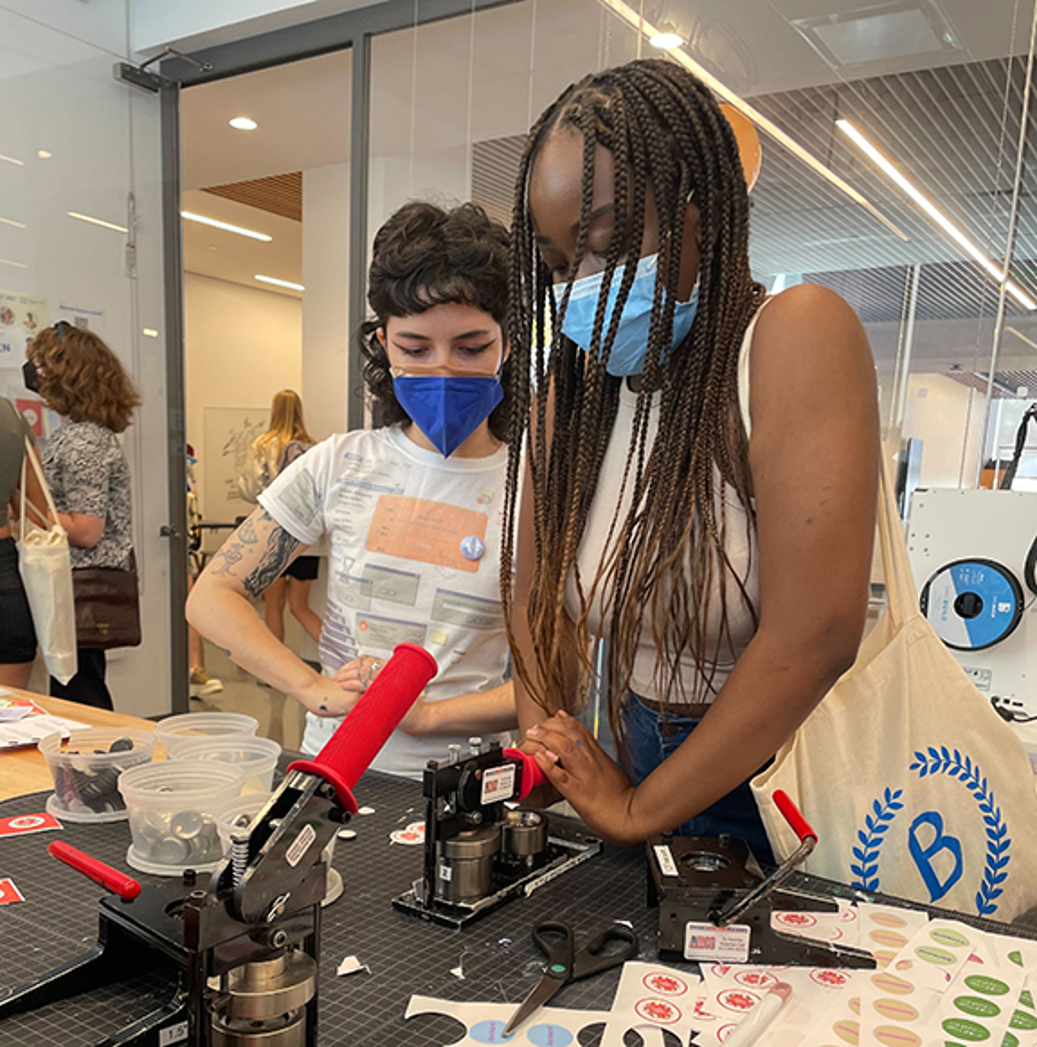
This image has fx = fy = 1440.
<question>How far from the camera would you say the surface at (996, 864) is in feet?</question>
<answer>Approximately 4.9 ft.</answer>
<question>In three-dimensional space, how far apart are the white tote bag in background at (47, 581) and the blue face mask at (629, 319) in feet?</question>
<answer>Approximately 7.2 ft.</answer>
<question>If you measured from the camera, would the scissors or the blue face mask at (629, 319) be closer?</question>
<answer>The scissors.</answer>
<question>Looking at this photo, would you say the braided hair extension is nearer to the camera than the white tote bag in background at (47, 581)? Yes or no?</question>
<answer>Yes.</answer>
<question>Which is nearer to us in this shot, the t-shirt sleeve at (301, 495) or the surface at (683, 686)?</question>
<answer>The surface at (683, 686).</answer>
